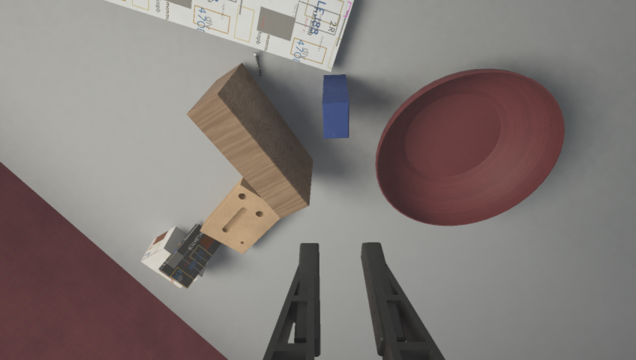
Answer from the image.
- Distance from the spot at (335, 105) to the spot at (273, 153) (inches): 2.7
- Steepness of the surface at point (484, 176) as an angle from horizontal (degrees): 36
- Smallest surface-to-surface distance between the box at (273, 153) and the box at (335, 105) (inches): 1.8
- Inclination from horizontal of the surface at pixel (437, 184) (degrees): 32
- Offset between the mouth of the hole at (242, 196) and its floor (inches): 0.3
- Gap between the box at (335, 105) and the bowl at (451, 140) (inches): 1.3
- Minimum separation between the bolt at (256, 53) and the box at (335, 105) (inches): 2.3
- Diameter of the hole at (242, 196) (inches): 0.4
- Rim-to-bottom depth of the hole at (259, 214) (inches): 0.3
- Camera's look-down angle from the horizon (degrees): 55
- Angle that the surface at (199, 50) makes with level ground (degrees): 0
